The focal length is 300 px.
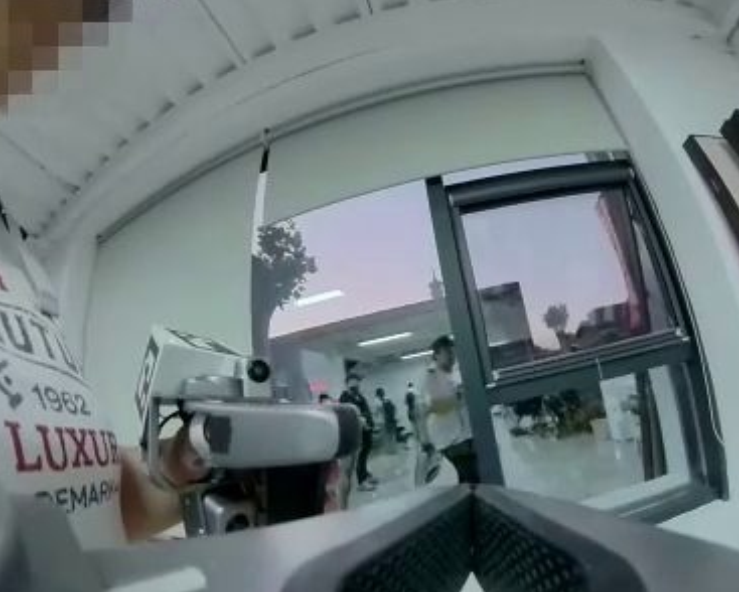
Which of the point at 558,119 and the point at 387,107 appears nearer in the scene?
the point at 558,119

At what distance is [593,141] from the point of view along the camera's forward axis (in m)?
1.03

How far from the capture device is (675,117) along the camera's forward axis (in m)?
0.73

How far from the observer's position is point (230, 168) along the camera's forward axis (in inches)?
67.65

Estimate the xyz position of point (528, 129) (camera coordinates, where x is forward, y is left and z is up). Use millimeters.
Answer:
(1154, -636, 759)

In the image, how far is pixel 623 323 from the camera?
34.22 inches

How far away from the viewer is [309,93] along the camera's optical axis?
4.865 ft

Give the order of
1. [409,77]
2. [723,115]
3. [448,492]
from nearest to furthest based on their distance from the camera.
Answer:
[448,492]
[723,115]
[409,77]

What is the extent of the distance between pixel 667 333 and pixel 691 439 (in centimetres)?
50.4

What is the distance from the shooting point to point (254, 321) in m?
1.34

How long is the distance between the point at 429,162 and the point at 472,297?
2.036 ft

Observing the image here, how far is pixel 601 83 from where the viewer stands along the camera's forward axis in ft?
3.52

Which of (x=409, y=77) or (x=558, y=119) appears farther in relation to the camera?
(x=409, y=77)

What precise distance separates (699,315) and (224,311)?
6.402 feet

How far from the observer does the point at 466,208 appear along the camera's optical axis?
1.21 metres

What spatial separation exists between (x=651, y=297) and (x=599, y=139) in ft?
2.41

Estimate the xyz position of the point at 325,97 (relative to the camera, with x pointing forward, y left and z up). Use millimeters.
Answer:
(1503, 272, 989)

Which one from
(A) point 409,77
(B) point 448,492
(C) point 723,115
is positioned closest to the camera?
(B) point 448,492

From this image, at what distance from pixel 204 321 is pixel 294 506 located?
145.0cm

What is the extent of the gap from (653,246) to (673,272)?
0.448 ft

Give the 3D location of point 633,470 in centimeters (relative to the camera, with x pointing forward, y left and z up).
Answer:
(83.8, -108.2, -74.9)

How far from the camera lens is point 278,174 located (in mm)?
1561

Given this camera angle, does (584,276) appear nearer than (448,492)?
No
